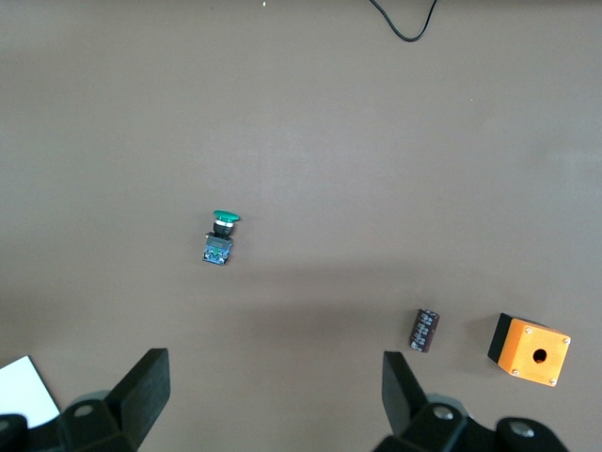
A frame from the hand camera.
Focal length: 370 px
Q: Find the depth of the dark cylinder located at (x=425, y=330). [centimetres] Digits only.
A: 55.8
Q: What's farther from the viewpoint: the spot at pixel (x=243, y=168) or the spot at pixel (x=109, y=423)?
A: spot at pixel (x=243, y=168)
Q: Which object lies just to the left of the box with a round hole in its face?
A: A small dark cylinder with pale markings
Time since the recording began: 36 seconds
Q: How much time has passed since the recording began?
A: 36 seconds
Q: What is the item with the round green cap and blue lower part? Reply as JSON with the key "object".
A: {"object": "push button switch"}
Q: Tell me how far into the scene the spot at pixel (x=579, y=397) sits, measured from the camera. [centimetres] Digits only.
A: 59.2
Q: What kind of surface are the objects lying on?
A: A plain grey-beige surface
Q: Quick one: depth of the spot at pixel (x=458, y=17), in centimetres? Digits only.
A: 55.5
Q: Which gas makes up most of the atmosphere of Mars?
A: Carbon dioxide
